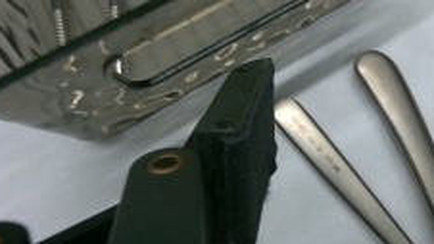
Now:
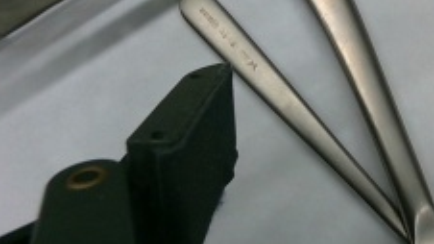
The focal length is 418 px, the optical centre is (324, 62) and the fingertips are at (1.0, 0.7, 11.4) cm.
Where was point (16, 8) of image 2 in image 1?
[139, 110]
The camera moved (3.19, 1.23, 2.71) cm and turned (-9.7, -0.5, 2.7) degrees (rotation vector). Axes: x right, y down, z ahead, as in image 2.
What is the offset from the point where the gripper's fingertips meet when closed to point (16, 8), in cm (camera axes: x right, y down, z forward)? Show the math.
In image 1: (139, 110)
Lens distortion: small
Without the rotation = (139, 110) rotated by (9.7, 0.5, -2.7) degrees = (145, 47)
Disparity in x = 145 - 16 = 129 px
Pixels from centre = 145 - 324 = -179 px
Depth = (focal length * move right - pixels from centre * move ahead) / disparity = (418 * 3.19 - (-179) * 2.71) / 129 = (1333.42 - (-485.09)) / 129 = 1818.51 / 129 = 14.1 cm
Right of the camera = (x - centre x) * depth / focal length = (16 - 324) * 14.1 / 418 = -10.4 cm
Down from the camera = (y - centre y) * depth / focal length = (8 - 62) * 14.1 / 418 = -1.8 cm
From the fingertips = (right, down, depth) - fingertips = (-10.4, -1.8, 14.1) - (1.0, 0.7, 11.4) = (-11.4, -2.5, 2.7) cm
Would closing now pinch that exact spot? no
